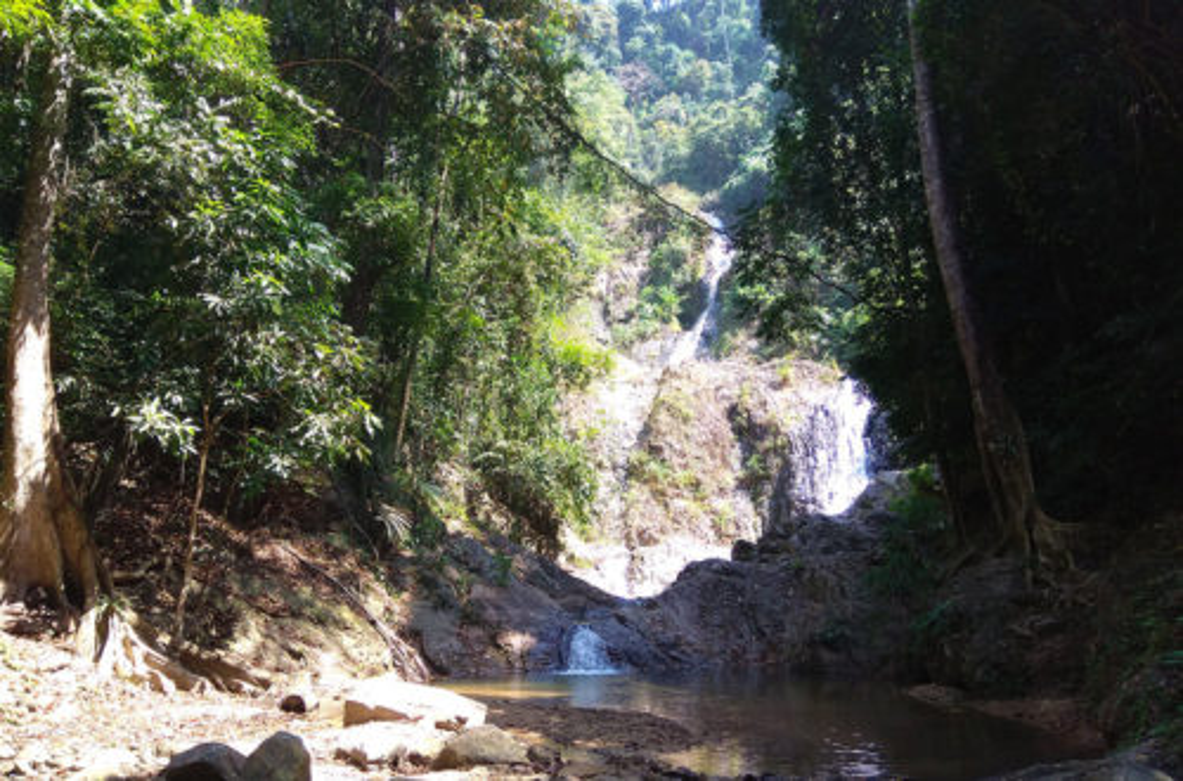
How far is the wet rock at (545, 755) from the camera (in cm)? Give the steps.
Edge pixels: (527, 753), (564, 761)
Physical size: about 28.0 cm
Size in the image = sqrt((564 - 527)^2 + (761 - 753)^2) = 38 px
Focal length: about 800 px
Depth = focal length * physical size / size in the image = 800 * 28.0 / 38 = 589.5 cm
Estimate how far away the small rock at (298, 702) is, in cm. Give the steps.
Edge pixels: (278, 702), (319, 702)
Physical size: about 37.4 cm
Size in the image = 319 - 278 = 41 px
Depth = focal length * physical size / size in the image = 800 * 37.4 / 41 = 729.8 cm
